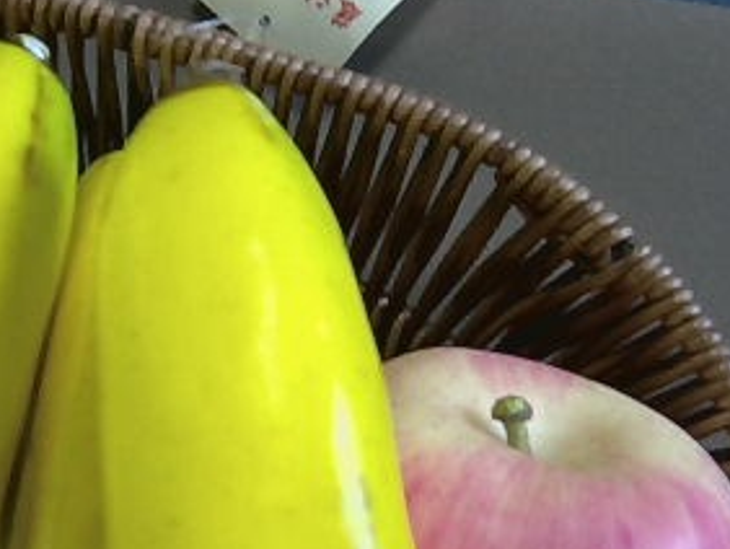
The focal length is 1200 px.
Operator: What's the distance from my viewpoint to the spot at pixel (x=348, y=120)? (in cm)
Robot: The depth is 23.2 centimetres.
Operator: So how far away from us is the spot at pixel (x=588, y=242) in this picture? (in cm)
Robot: Somewhere near 22.4 centimetres.
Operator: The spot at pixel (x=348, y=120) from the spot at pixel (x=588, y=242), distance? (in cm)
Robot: Close to 5.1 centimetres.
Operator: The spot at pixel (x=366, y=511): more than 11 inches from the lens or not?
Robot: No.
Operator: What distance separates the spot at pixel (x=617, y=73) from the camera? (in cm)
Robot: The spot at pixel (x=617, y=73) sits about 27.1 centimetres away.
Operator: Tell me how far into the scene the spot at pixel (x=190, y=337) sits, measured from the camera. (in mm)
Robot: Around 155 millimetres.
